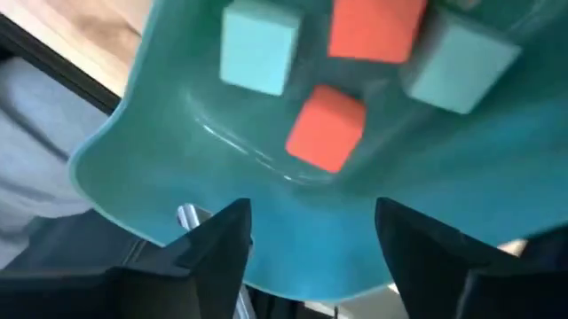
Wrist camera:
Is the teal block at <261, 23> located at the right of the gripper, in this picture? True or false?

False

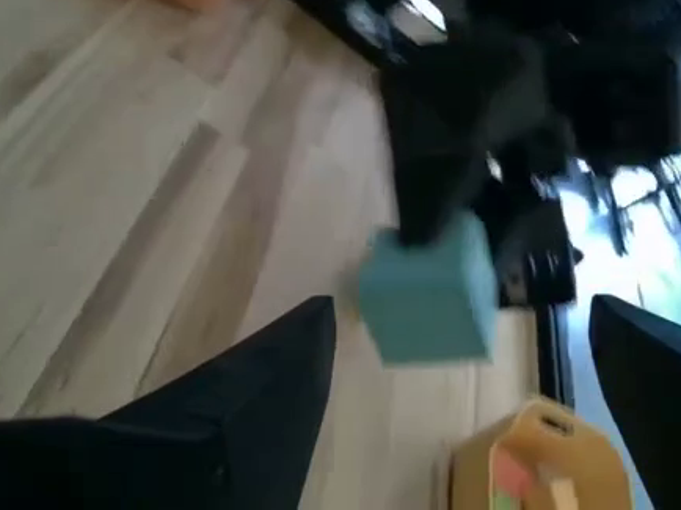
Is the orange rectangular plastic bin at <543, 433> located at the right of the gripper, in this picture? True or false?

True

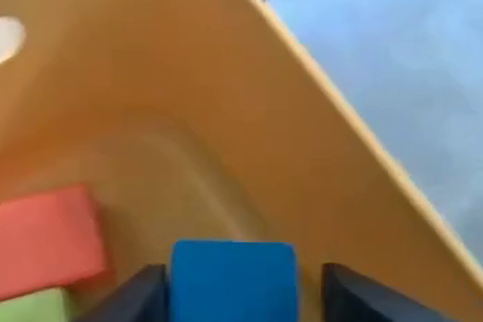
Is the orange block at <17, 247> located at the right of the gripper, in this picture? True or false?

False

